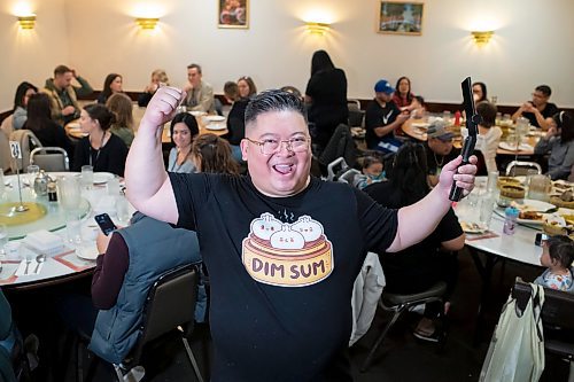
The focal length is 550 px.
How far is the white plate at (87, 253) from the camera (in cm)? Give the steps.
Edge pixels: (75, 253), (98, 252)
Real size ≈ 10.4 cm
Size in pixels = √((98 − 75)² + (253 − 252)²) = 23 px
Depth = focal length × real size / size in pixels = 550 × 10.4 / 23 = 248.7 cm
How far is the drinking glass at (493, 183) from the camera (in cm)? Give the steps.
Edge pixels: (493, 171), (491, 192)
Real size ≈ 13.0 cm
Size in pixels = √((493 − 491)² + (192 − 171)²) = 21 px
Depth = focal length × real size / size in pixels = 550 × 13.0 / 21 = 340.5 cm
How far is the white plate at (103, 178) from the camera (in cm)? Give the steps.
Edge pixels: (92, 177), (114, 177)
Real size ≈ 14.4 cm
Size in pixels = 114 − 92 = 22 px
Depth = focal length × real size / size in pixels = 550 × 14.4 / 22 = 360.0 cm
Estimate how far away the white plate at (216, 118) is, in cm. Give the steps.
Edge pixels: (205, 118), (225, 117)
Real size ≈ 22.8 cm
Size in pixels = √((225 − 205)² + (118 − 117)²) = 20 px
Depth = focal length × real size / size in pixels = 550 × 22.8 / 20 = 627.0 cm
